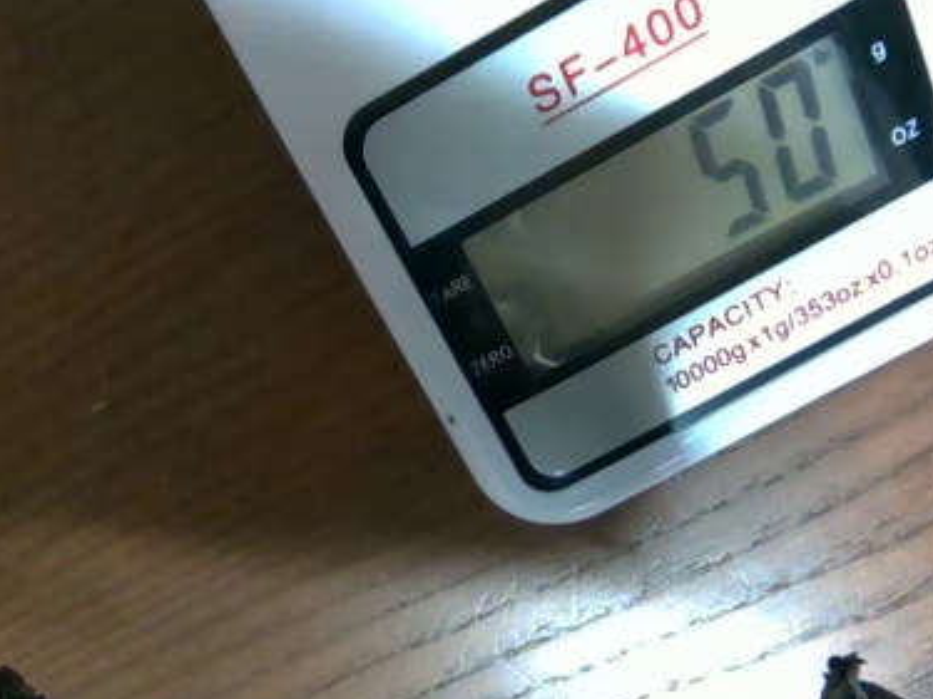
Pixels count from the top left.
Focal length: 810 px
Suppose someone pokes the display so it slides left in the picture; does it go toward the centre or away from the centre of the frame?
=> toward the centre
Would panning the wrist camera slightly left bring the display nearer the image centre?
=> no
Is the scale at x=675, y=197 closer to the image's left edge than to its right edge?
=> no
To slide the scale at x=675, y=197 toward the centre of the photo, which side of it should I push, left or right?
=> right
